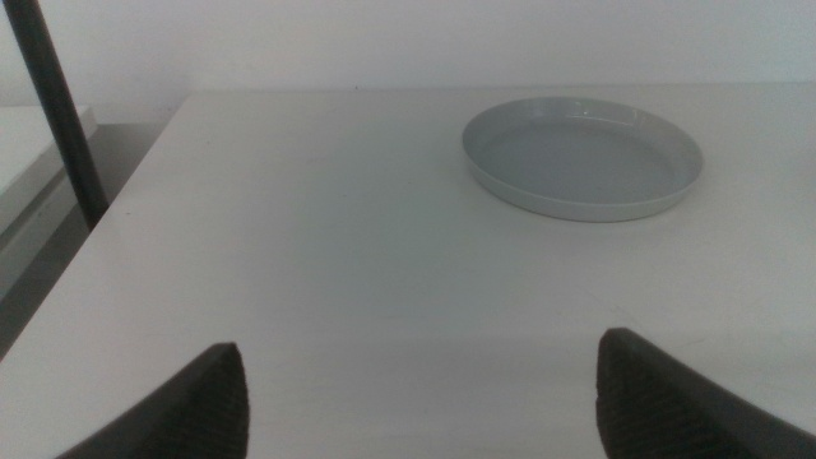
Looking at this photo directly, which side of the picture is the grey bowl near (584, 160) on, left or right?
right
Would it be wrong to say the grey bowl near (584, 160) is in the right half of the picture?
no
